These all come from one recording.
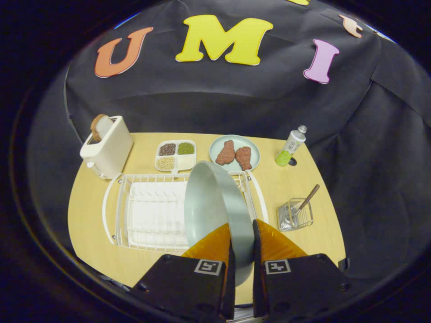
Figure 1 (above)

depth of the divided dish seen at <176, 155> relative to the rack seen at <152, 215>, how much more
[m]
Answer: About 0.177 m.
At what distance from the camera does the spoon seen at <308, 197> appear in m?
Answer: About 0.328 m.
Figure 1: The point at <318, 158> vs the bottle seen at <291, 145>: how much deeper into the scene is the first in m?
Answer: About 0.445 m.
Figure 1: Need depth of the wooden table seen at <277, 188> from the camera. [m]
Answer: About 0.483 m.
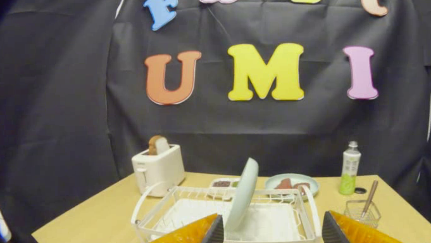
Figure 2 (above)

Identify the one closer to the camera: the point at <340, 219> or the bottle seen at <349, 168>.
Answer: The point at <340, 219>.
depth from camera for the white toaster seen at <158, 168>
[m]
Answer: About 0.650 m.
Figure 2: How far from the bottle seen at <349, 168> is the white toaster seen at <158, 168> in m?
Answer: About 0.635 m.
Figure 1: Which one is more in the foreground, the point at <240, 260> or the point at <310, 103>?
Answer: The point at <240, 260>.
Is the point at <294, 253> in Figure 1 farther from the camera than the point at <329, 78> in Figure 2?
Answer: No.
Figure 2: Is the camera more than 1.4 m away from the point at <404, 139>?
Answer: No.
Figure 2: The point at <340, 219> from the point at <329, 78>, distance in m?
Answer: About 0.859 m.
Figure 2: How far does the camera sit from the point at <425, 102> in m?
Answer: About 0.616 m.
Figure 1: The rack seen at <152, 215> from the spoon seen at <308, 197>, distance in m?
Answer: About 0.465 m.
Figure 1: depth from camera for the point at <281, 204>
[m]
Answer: About 0.433 m.
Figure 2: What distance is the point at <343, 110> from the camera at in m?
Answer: About 0.782 m.
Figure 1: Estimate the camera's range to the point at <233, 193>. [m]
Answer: About 0.118 m.
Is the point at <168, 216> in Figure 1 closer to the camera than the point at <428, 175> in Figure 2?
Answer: Yes.
